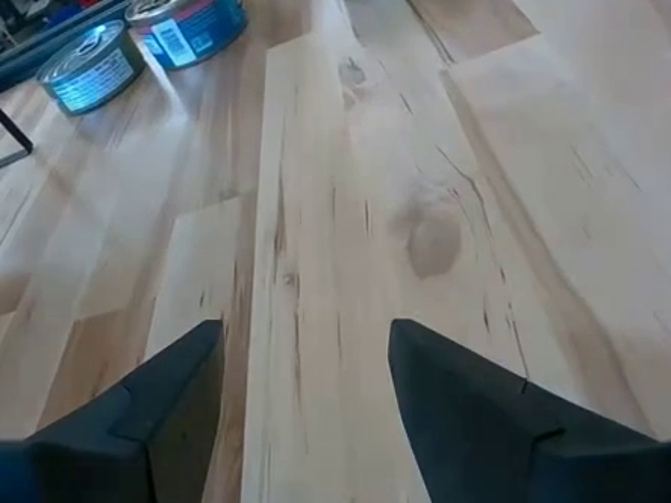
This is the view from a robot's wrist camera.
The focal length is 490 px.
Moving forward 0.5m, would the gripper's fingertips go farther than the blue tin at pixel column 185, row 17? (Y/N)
Y.
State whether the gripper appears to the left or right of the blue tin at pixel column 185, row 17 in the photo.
Right.
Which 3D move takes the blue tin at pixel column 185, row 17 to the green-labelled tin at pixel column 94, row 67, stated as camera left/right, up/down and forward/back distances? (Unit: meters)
0.076m left, 0.019m down, 0.038m forward.
